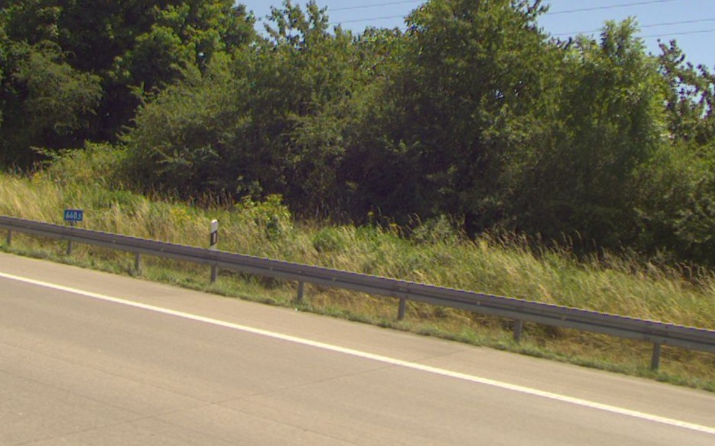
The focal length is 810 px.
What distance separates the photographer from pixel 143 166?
1099 inches

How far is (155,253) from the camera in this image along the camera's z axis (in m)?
16.2

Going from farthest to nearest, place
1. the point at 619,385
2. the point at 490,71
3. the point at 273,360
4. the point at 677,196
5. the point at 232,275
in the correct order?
the point at 490,71, the point at 677,196, the point at 232,275, the point at 619,385, the point at 273,360

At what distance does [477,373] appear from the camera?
9891 millimetres

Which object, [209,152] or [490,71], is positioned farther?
[209,152]

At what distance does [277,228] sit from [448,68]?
25.2 feet

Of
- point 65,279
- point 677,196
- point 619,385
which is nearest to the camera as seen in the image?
point 619,385

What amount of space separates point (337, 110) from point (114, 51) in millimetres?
21082

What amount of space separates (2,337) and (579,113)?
15.7 m

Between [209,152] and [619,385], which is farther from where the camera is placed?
[209,152]

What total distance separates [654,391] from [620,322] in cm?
192

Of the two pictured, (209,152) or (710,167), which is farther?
(209,152)

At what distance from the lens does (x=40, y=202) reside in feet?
73.7

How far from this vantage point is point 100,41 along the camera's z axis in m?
40.2

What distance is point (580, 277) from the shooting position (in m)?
16.5

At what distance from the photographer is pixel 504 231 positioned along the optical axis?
68.4 feet

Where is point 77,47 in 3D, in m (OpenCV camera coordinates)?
(-14.21, -8.58, 39.78)

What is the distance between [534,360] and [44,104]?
31.3 metres

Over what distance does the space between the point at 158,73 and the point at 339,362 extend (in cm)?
3925

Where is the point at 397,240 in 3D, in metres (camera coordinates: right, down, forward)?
(0.89, 0.37, 18.77)

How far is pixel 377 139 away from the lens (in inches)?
966

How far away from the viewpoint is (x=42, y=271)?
14.5 meters

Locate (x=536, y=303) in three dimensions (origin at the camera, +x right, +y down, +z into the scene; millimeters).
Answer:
(3295, 1440, 15366)
